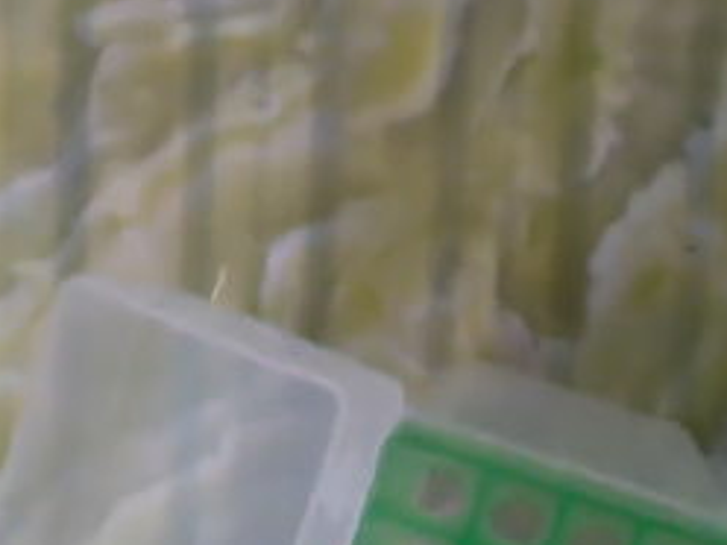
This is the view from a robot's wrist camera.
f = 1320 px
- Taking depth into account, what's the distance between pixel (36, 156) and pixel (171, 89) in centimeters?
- Approx. 4.9 cm
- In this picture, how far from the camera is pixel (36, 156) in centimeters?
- Approx. 43.7 cm
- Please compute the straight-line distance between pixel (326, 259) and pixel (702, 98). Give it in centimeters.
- Approx. 12.9 cm
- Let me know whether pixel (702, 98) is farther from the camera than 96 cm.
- Nope
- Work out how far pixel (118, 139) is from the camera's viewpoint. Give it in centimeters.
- Approx. 43.2 cm
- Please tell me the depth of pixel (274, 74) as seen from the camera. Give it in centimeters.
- Approx. 42.2 cm
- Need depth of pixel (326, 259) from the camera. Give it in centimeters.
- Approx. 42.6 cm
